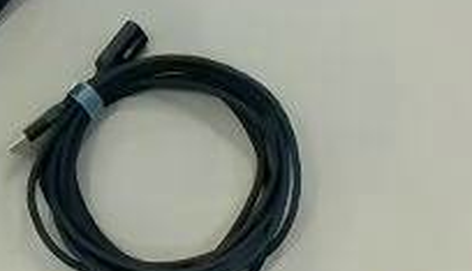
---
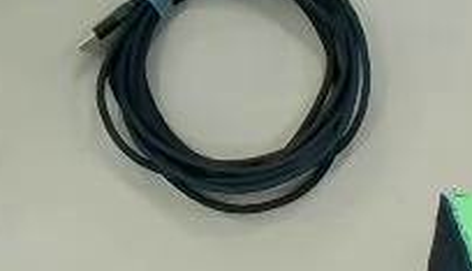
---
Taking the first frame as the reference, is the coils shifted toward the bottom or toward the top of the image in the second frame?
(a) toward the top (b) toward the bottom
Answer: (a)
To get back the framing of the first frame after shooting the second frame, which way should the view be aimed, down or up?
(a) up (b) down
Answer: (a)
